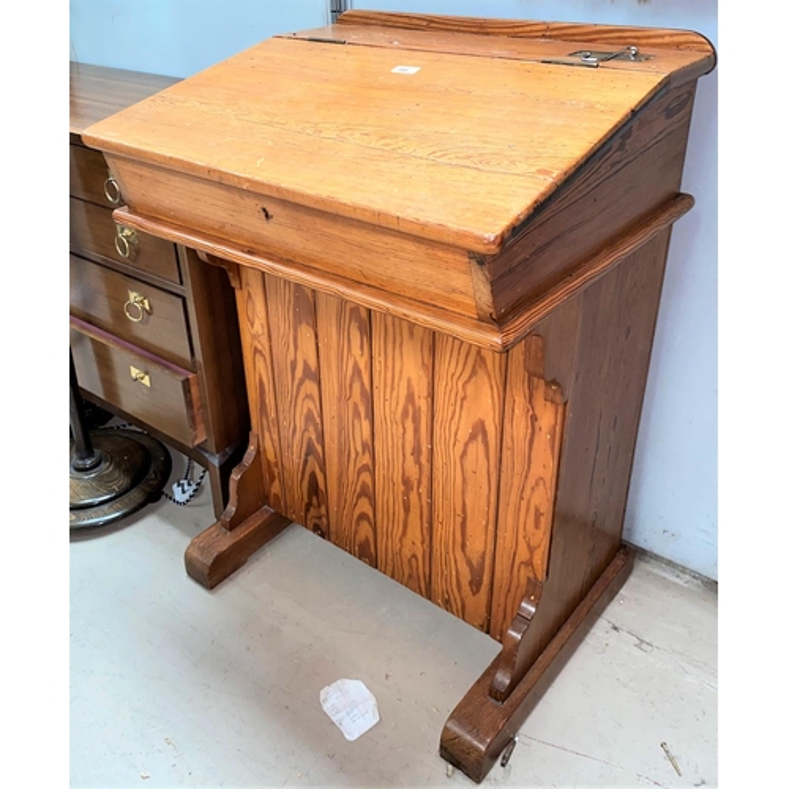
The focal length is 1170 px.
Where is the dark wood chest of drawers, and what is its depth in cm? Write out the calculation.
Pixel: (149, 306)
Opposite edges: (73, 63), (218, 512)
Apparent span = sqrt((218 - 73)**2 + (512 - 63)**2) = 472 px
Actual span ~ 75.5 cm
Distance from the camera = focal length * actual span / apparent span = 1170 * 75.5 / 472 = 187.2 cm
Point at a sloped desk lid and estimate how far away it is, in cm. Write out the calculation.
Pixel: (396, 122)
Opposite edges: (84, 136), (709, 65)
Apparent span = sqrt((709 - 84)**2 + (136 - 65)**2) = 629 px
Actual span ~ 73.6 cm
Distance from the camera = focal length * actual span / apparent span = 1170 * 73.6 / 629 = 136.9 cm
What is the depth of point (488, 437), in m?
1.575
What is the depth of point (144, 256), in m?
1.779
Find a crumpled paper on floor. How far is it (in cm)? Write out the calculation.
Pixel: (351, 707)
Opposite edges: (330, 685), (368, 729)
Apparent span = sqrt((368 - 330)**2 + (729 - 685)**2) = 58 px
Actual span ~ 8.5 cm
Distance from the camera = focal length * actual span / apparent span = 1170 * 8.5 / 58 = 171.5 cm
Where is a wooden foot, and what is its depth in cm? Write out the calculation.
Pixel: (507, 717)
Opposite edges: (453, 764), (633, 556)
Apparent span = sqrt((633 - 453)**2 + (764 - 556)**2) = 275 px
Actual span ~ 38.4 cm
Distance from the camera = focal length * actual span / apparent span = 1170 * 38.4 / 275 = 163.4 cm
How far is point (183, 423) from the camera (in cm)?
190.7
